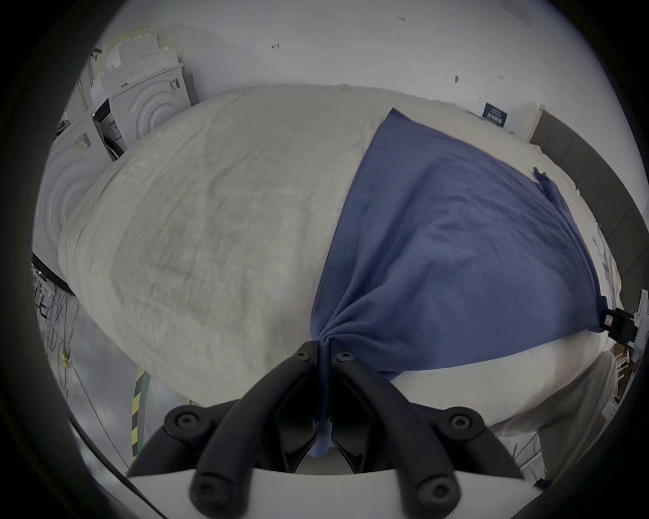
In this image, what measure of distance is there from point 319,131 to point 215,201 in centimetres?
20.6

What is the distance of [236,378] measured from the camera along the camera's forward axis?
10.6 cm

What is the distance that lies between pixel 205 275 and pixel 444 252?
209mm

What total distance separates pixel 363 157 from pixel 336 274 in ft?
0.57

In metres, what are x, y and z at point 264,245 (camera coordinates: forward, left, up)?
(0.157, 0.051, 0.013)

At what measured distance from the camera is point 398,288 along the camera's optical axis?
0.432ft

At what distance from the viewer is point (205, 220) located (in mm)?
173

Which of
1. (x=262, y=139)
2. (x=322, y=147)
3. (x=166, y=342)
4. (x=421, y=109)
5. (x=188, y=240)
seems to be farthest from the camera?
(x=421, y=109)

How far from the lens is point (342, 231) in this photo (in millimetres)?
161

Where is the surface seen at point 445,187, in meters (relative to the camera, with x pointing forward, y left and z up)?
(0.200, -0.152, 0.091)

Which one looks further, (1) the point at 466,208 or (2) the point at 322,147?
(2) the point at 322,147

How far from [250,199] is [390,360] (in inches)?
7.65

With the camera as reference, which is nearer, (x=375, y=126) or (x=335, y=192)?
(x=335, y=192)

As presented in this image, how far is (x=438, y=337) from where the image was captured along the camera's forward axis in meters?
0.12

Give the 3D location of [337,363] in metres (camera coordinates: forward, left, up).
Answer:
(0.080, -0.006, -0.048)

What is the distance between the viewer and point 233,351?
11.5 centimetres

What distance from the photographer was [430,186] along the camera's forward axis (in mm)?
199

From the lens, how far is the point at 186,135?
1.114ft

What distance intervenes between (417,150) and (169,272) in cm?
35.6

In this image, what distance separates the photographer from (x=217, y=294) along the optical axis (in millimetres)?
135

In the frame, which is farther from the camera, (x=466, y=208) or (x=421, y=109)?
(x=421, y=109)

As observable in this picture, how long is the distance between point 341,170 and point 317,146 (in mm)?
72

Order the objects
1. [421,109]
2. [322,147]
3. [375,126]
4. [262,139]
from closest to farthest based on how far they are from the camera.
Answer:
[322,147]
[262,139]
[375,126]
[421,109]
